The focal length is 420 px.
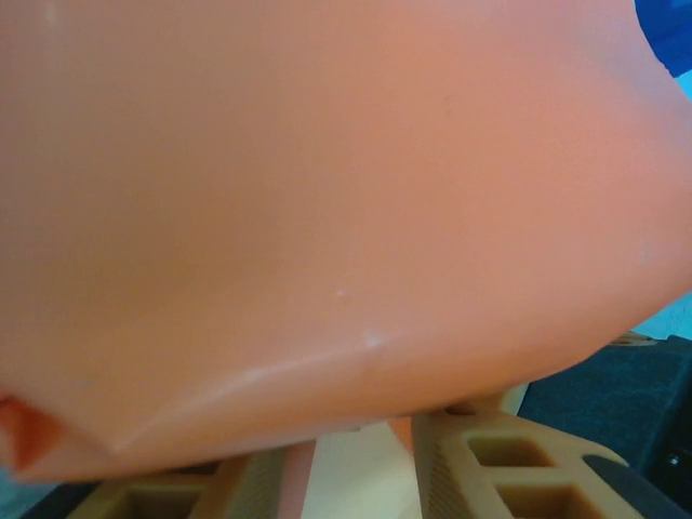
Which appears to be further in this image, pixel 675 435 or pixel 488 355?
pixel 675 435

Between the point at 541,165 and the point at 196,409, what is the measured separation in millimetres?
69

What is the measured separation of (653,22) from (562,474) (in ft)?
1.08

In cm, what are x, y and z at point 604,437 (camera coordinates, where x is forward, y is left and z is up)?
(10.6, -6.7, -4.6)

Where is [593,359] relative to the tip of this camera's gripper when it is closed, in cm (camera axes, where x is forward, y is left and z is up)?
(1.3, -6.4, 0.8)

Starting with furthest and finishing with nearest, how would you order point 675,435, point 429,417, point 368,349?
1. point 675,435
2. point 429,417
3. point 368,349

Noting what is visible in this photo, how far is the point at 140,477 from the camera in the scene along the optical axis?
0.06 metres

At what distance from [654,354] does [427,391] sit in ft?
0.25

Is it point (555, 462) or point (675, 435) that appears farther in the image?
point (675, 435)

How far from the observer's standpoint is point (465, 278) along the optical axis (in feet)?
0.21

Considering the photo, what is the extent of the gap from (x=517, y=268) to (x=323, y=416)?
3.8 cm

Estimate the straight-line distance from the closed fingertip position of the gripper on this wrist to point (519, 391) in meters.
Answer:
0.05

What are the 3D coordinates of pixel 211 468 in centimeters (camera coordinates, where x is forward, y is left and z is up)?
(6.3, 2.0, -3.2)

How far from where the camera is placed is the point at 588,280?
71 mm

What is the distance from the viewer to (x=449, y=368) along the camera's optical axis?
60 millimetres

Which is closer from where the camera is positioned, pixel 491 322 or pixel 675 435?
pixel 491 322

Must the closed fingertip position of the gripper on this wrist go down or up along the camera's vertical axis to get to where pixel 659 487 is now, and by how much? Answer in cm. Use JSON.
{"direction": "down", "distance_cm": 2.3}

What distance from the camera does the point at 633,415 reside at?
0.338 ft

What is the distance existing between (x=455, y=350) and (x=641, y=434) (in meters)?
0.08

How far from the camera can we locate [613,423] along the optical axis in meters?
0.10

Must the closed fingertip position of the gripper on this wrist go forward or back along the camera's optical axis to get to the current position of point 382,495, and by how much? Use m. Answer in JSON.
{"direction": "forward", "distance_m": 0.035}

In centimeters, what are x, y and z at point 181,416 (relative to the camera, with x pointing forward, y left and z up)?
(5.0, 1.9, -1.9)

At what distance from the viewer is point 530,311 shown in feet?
0.21

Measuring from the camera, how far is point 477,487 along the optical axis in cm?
5.7

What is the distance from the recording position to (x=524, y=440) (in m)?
0.07

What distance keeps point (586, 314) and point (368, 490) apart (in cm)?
8.9

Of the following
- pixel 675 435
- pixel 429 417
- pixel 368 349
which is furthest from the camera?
pixel 675 435
